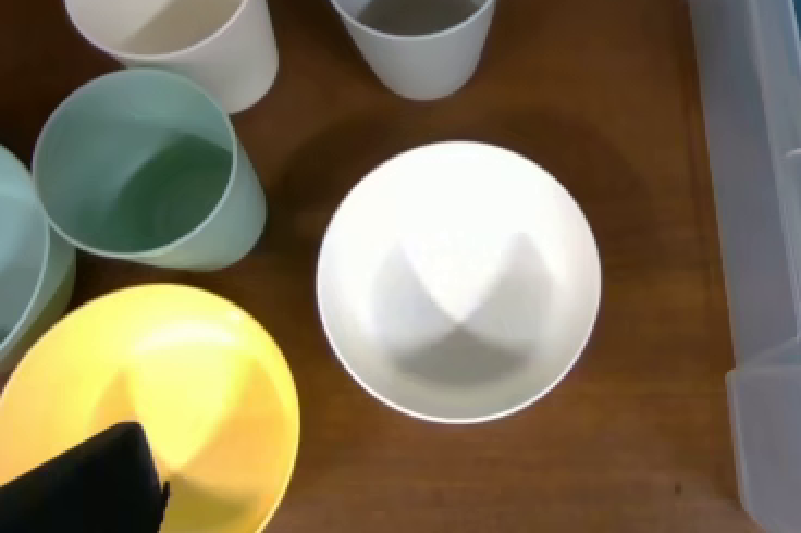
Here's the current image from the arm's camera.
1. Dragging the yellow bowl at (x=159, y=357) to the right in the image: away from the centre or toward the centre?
toward the centre
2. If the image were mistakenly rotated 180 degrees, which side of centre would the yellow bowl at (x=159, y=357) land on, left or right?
right
